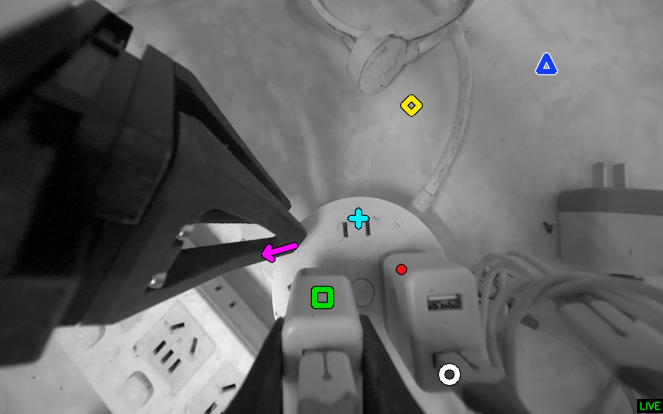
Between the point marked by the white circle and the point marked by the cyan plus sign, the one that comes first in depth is the point marked by the white circle.
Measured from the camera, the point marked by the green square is eighty-four millimetres away.
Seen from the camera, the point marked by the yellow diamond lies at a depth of one hundred sixty-six millimetres.
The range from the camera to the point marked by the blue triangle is one hundred sixty-six millimetres.
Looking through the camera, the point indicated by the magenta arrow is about one hundred ten millimetres away.
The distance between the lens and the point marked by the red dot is ninety-four millimetres.
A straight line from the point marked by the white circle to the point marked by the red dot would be thirty-three millimetres long.
